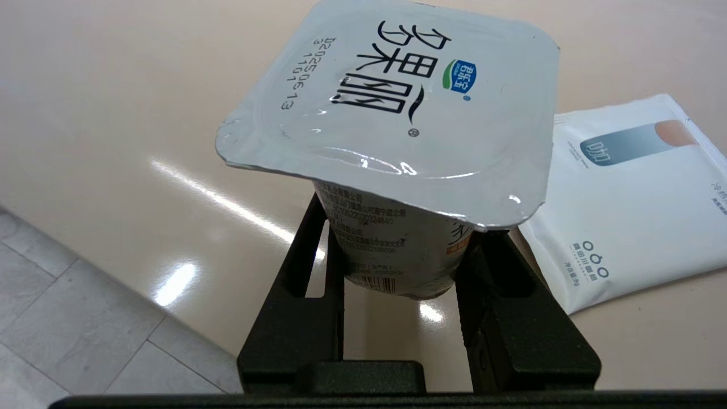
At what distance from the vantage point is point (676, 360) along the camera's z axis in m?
0.14

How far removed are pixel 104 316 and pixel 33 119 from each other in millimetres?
1003

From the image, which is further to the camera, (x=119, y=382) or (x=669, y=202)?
(x=119, y=382)

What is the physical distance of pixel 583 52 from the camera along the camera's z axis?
231 millimetres

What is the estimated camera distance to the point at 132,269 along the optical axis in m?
0.14

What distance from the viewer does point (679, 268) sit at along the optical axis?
0.500 feet

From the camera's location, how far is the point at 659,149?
0.605ft

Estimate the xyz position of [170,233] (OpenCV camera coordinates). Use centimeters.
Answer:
(-8.0, 1.2, 15.3)

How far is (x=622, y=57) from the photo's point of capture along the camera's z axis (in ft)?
0.76

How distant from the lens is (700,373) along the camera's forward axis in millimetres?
138

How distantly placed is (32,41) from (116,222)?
0.14 meters

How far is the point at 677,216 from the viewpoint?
6.50 inches

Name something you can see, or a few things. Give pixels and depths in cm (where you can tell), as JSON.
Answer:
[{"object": "squarish foil lid", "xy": [397, 108]}, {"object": "white sachet", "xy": [630, 198], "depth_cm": 16.9}]

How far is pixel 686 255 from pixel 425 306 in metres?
0.12

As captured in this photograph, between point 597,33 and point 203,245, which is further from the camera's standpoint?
point 597,33

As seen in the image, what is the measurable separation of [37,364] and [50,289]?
0.618 ft

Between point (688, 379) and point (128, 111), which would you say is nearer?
point (688, 379)

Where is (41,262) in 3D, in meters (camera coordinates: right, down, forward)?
(-0.901, 0.157, 1.030)
